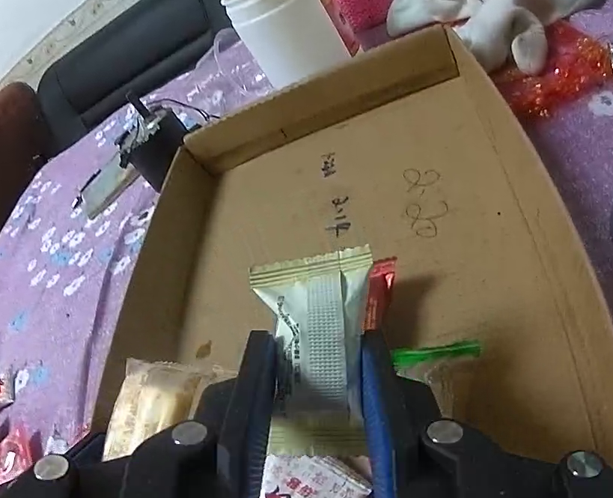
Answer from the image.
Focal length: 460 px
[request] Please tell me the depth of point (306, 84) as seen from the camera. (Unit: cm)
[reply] Looks like 28.7 cm.
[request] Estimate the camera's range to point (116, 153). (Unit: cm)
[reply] Estimated at 53.2 cm.
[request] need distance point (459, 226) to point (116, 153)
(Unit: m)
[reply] Around 0.463 m.
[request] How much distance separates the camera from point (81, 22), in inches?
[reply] Estimated at 59.6 in.
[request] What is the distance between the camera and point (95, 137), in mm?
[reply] Depth: 665 mm.
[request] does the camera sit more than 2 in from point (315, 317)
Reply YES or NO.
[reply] YES
